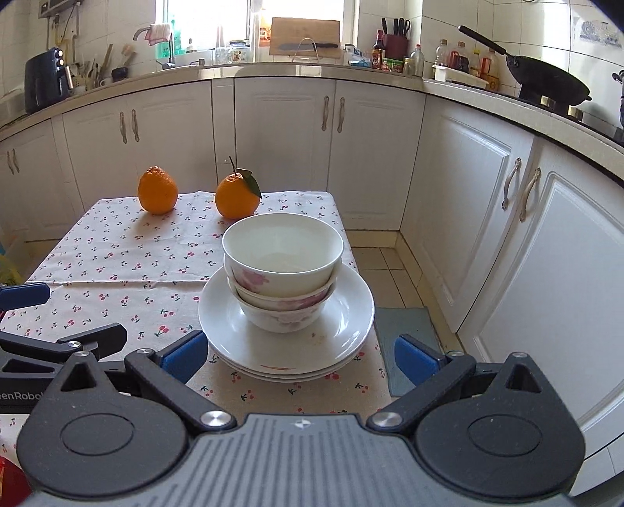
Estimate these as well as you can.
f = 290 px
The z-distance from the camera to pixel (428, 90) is 85.4 centimetres.
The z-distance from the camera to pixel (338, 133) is 106.2 centimetres.
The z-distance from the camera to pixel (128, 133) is 96.4 centimetres.
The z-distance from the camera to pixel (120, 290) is 35.2 centimetres.
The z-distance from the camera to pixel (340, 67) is 85.4 centimetres.
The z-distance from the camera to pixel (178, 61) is 114.0 centimetres.
